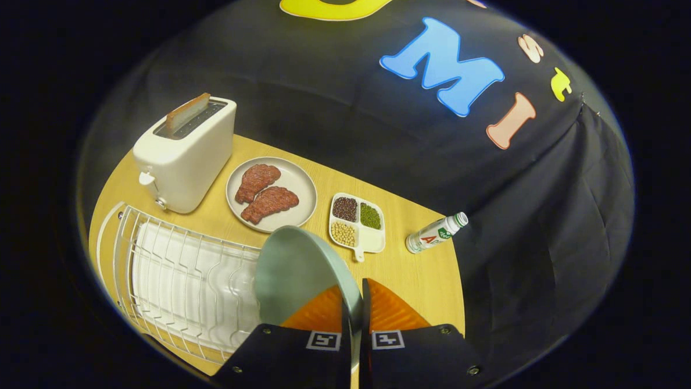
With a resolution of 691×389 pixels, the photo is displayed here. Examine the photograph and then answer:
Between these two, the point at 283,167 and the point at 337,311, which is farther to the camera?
the point at 283,167

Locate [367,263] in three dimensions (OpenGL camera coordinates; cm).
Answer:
(4.9, -18.0, -40.8)

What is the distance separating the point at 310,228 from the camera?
1.303 feet

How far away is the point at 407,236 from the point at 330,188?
10.85 inches

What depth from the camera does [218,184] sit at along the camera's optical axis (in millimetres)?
354

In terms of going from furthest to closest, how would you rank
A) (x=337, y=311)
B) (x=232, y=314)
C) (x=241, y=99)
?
(x=241, y=99) → (x=232, y=314) → (x=337, y=311)

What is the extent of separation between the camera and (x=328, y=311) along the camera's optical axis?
91mm

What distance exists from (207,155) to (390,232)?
1.594 feet

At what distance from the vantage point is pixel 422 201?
32.75 inches

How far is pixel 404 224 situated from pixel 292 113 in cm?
51.2

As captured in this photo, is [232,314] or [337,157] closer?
[232,314]

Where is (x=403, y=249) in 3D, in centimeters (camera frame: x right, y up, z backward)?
(15.8, -17.4, -48.7)

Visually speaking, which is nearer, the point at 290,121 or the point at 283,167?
the point at 283,167

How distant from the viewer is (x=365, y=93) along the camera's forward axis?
0.46m

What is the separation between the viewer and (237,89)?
39.6 centimetres

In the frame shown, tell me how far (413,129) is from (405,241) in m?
0.40

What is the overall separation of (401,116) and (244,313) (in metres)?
0.67

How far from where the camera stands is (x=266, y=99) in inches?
17.53

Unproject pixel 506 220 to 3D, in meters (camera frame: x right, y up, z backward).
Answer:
(0.770, -0.128, -0.665)

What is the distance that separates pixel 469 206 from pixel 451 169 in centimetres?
33.3

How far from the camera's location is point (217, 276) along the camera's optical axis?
0.23 metres

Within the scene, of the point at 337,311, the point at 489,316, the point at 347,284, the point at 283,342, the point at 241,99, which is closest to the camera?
the point at 283,342

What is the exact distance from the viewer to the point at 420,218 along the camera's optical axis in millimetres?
619
